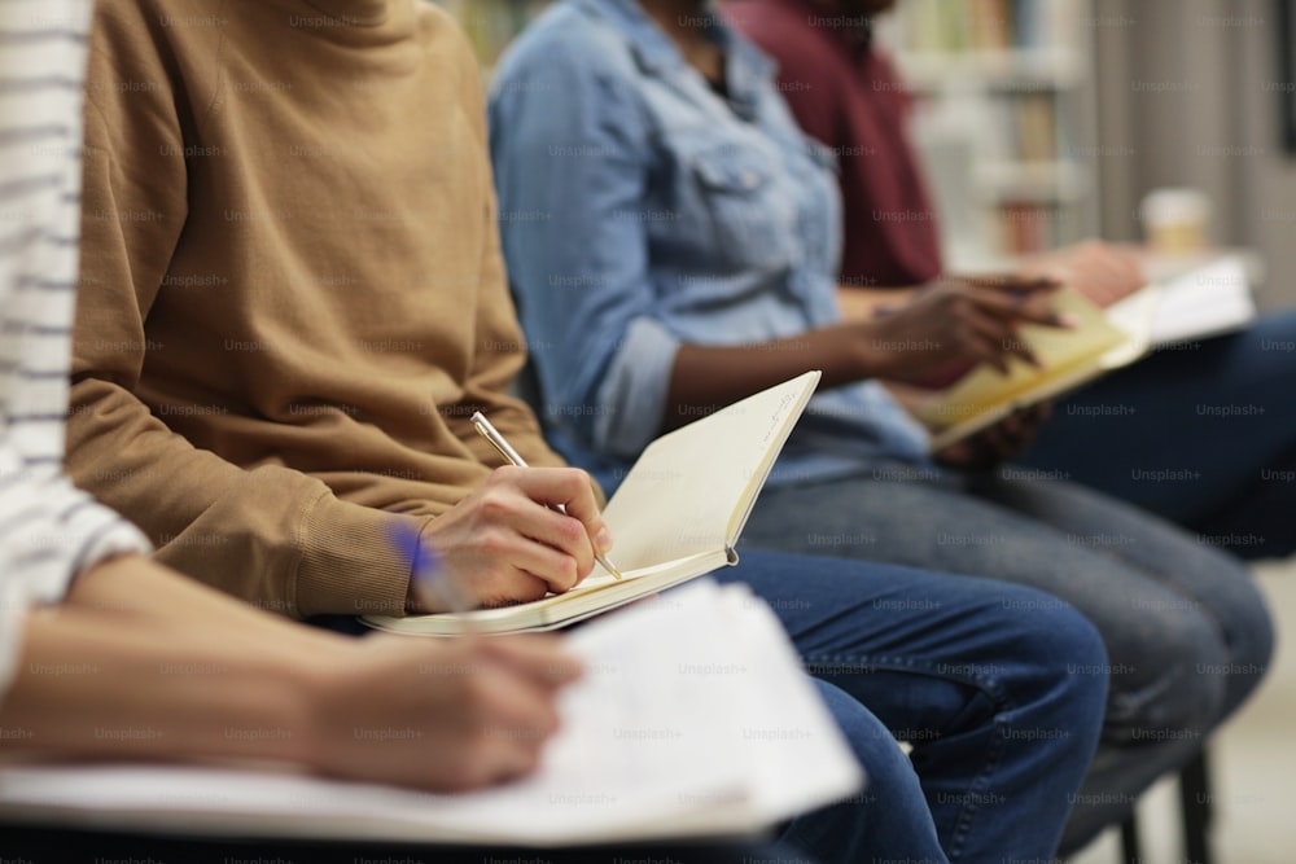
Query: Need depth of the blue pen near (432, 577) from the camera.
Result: ~0.946 m
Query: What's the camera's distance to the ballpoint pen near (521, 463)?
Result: ~1.011 m
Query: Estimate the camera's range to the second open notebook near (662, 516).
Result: ~1.020 m
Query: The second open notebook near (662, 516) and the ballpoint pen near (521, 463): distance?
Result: ~0.076 m
